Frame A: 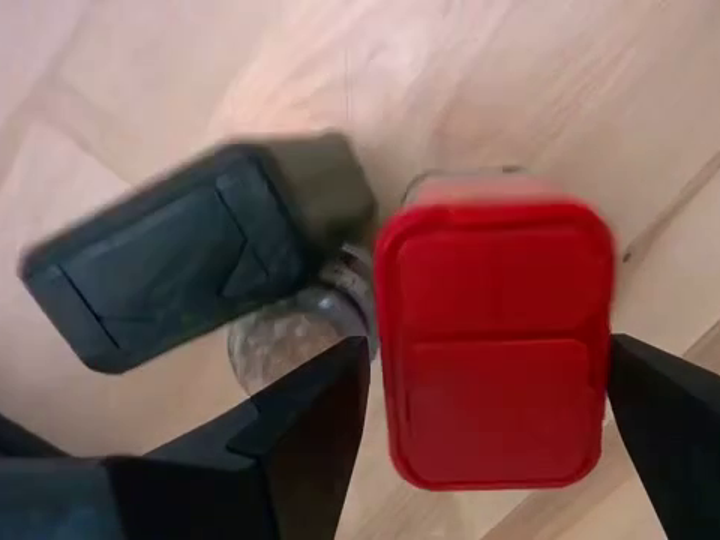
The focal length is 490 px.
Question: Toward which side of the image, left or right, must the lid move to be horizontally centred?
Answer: left

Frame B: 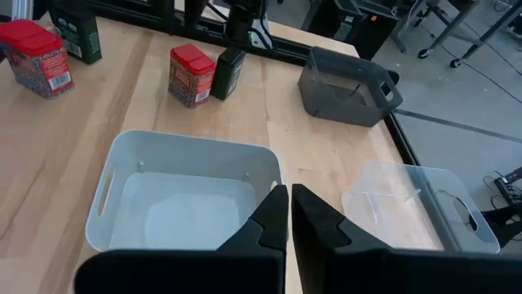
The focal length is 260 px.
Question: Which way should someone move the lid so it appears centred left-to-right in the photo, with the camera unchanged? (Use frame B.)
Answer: right

